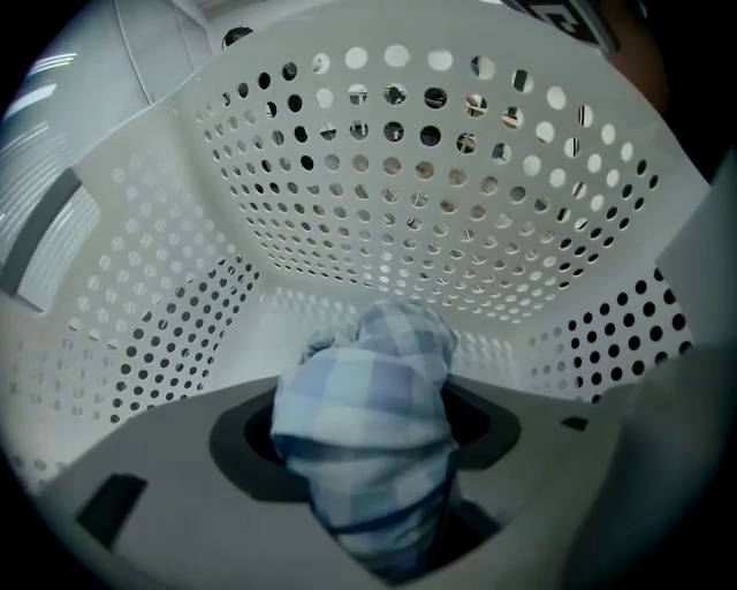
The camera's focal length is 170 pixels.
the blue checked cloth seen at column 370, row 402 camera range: 6.2 cm
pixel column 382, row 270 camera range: 14.9 cm
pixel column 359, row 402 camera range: 6.1 cm
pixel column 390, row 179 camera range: 8.4 cm
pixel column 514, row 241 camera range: 8.7 cm
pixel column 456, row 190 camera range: 7.8 cm
